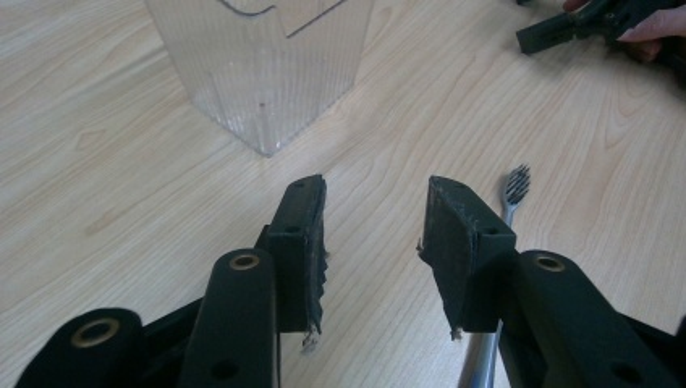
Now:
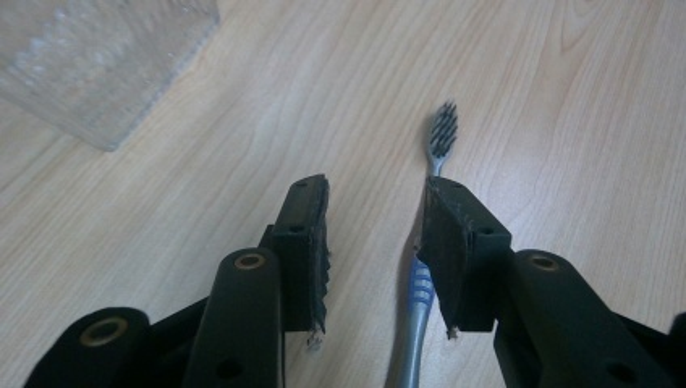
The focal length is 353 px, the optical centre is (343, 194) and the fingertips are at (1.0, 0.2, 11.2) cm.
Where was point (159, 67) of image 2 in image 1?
[307, 107]
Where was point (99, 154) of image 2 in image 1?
[260, 157]
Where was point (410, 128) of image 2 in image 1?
[488, 182]
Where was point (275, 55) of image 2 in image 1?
[392, 114]
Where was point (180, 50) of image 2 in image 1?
[324, 100]
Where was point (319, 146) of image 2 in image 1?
[421, 182]
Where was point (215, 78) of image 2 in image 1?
[348, 122]
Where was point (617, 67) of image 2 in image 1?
[649, 166]
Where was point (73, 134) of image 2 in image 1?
[243, 141]
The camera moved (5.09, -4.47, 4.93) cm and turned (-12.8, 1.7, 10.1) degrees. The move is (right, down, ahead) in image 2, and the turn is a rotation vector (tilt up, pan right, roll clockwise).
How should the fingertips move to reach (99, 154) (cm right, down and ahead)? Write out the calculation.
In image 1: (260, 157)
Lens distortion: small
Corrected for the turn = (260, 157) rotated by (12.8, -1.7, -10.1) degrees = (232, 91)
Shift in x = 232 − 99 = 133 px
Pixels from centre = 232 − 343 = -111 px
Depth = (focal length × move right − pixels from centre × move ahead) / shift = (353 × 5.09 − (-111) × 4.93) / 133 = (1796.77 − (-547.23)) / 133 = 2344 / 133 = 17.6 cm
Right of the camera ≈ -12.3 cm
Down from the camera ≈ -2.0 cm
From the fingertips = (right, down, depth) − fingertips = (-12.3, -2.0, 17.6) − (1.0, 0.2, 11.2) = (-13.3, -2.2, 6.4) cm
Between the fingers? no
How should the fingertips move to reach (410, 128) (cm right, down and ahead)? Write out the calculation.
In image 1: (488, 182)
Lens distortion: small
Corrected for the turn = (488, 182) rotated by (12.8, -1.7, -10.1) degrees = (470, 77)
Shift in x = 470 − 410 = 60 px
Pixels from centre = 470 − 343 = 127 px
Depth = (focal length × move right − pixels from centre × move ahead) / shift = (353 × 5.09 − 127 × 4.93) / 60 = (1796.77 − 626.11) / 60 = 1170.66 / 60 = 19.5 cm
Right of the camera = (x − centre x) × depth / focal length = (410 − 343) × 19.5 / 353 = 3.7 cm
Down from the camera = (y − centre y) × depth / focal length = (128 − 194) × 19.5 / 353 = -3.6 cm
From the fingertips = (right, down, depth) − fingertips = (3.7, -3.6, 19.5) − (1.0, 0.2, 11.2) = (2.7, -3.8, 8.3) cm
Between the fingers? no
